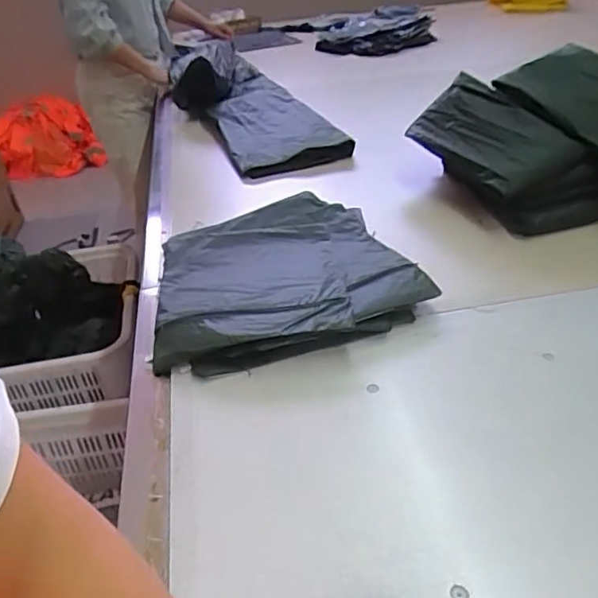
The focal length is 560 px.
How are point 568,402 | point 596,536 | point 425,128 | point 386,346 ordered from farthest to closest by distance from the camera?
point 425,128, point 386,346, point 568,402, point 596,536

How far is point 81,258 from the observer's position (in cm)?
175.9

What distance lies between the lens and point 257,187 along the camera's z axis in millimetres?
1129

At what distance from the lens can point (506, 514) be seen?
533 mm

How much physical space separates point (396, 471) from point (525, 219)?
1.779 feet

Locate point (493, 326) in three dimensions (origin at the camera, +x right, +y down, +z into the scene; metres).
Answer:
(0.253, 0.036, 0.740)

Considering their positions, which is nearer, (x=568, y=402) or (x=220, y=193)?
(x=568, y=402)

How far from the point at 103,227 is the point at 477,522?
2338 mm

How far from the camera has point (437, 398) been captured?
0.644 meters

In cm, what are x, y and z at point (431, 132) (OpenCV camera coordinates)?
(24.8, -31.3, 105.9)

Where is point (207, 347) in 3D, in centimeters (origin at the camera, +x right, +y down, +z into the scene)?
(-11.4, 6.1, 69.5)

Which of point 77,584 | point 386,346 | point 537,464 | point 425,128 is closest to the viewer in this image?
point 77,584

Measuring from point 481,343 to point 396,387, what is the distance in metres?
0.136

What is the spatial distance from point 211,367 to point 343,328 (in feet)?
0.560

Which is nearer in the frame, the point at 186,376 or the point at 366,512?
the point at 366,512

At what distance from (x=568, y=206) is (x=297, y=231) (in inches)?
17.82

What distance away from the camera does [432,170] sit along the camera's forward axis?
3.651 feet

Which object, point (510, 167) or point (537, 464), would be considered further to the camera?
point (510, 167)

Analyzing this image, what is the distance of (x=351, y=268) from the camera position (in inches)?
32.86

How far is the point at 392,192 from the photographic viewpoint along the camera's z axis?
3.713 ft

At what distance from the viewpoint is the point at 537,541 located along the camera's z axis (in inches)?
20.07

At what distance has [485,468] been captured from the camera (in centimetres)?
57.3

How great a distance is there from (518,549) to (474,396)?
0.180 metres
